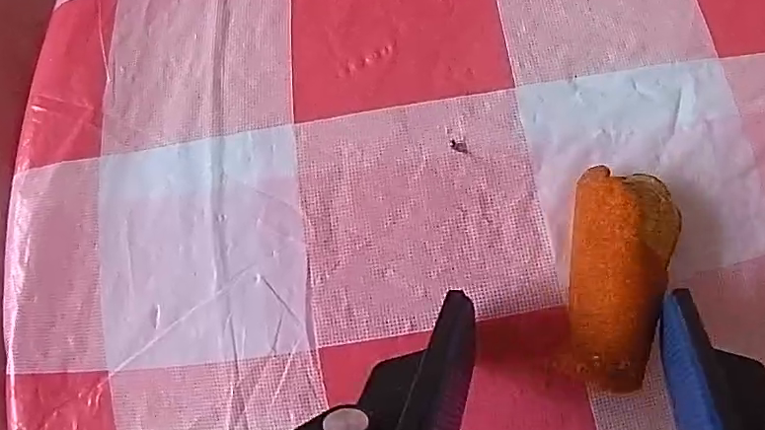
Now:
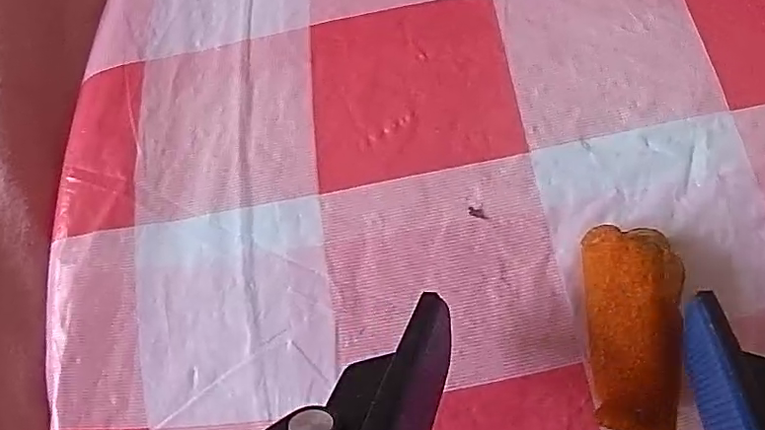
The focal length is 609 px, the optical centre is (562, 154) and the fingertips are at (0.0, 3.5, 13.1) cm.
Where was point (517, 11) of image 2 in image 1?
out of view
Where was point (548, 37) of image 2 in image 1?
out of view
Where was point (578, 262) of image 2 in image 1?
[566, 205]
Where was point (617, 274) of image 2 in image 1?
[599, 216]
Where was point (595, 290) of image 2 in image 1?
[579, 232]
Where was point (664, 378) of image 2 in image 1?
[649, 327]
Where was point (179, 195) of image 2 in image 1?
[147, 124]
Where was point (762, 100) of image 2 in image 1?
[750, 50]
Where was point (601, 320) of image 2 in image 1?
[585, 263]
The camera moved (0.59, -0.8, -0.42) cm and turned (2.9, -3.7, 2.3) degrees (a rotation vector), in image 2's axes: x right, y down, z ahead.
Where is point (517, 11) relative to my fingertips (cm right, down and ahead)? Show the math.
Same point in image 1: out of view, so can't triangulate
Estimated depth: about 17.6 cm
Right of the camera = (x - centre x) * depth / focal length = (517 - 562) * 17.6 / 609 = -1.3 cm
Down from the camera = (y - centre y) * depth / focal length = (11 - 154) * 17.6 / 609 = -4.1 cm
From the fingertips = (right, down, depth) - fingertips = (-1.3, -4.1, 17.6) - (0.0, 3.5, 13.1) = (-1.3, -7.6, 4.5) cm
Would closing now pinch that exact spot? no
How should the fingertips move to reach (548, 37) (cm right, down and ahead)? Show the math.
Same point in image 1: out of view, so can't triangulate
Estimated depth: about 17.3 cm
Right of the camera = (x - centre x) * depth / focal length = (548 - 562) * 17.3 / 609 = -0.4 cm
Down from the camera = (y - centre y) * depth / focal length = (37 - 154) * 17.3 / 609 = -3.3 cm
From the fingertips = (right, down, depth) - fingertips = (-0.4, -3.3, 17.3) - (0.0, 3.5, 13.1) = (-0.4, -6.8, 4.2) cm
Would closing now pinch that exact spot? no
